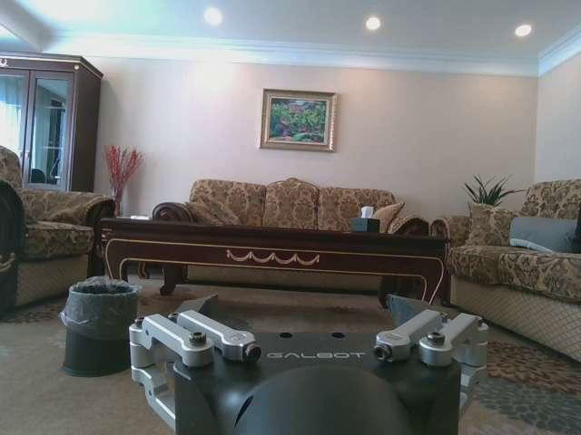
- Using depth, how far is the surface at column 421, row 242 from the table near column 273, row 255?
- approx. 0.69 m
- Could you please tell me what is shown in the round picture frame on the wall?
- The frame is actually rectangular, and it holds a colourful painting with a lot of green in it.
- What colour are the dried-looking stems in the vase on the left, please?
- Red.
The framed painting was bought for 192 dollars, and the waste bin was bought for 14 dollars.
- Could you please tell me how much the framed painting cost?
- The framed painting cost 192 dollars.
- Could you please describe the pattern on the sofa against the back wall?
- The sofa is covered in a brown and beige floral-style pattern.
